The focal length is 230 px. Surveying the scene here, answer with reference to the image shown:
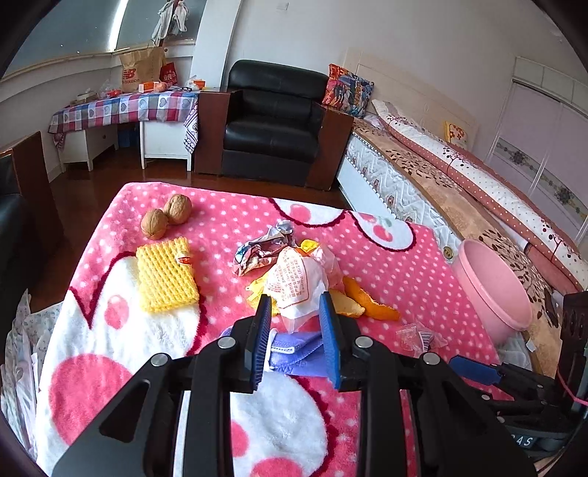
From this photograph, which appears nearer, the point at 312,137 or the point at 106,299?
the point at 106,299

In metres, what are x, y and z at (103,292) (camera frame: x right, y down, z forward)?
(-0.181, 0.048, 0.152)

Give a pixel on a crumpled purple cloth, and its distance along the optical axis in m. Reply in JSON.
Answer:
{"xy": [294, 352], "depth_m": 0.145}

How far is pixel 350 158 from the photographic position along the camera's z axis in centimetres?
125.1

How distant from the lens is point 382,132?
4.128 ft

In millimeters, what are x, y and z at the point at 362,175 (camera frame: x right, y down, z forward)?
(358, -352, 1126)

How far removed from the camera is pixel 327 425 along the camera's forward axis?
0.417 ft

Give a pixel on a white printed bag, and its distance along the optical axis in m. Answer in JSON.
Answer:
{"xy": [298, 283], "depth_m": 0.161}

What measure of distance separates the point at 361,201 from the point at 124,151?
1.878 meters

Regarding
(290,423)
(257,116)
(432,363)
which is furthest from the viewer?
(257,116)

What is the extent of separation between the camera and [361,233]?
32.0 centimetres

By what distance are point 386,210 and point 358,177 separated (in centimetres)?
33.2

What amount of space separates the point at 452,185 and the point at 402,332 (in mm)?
804

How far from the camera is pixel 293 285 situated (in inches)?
6.27

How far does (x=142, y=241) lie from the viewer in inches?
8.34

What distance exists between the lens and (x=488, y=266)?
36.5 centimetres

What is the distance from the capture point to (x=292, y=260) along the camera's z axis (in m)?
0.169

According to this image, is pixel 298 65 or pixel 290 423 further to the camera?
pixel 298 65

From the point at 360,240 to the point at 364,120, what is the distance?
1583 millimetres
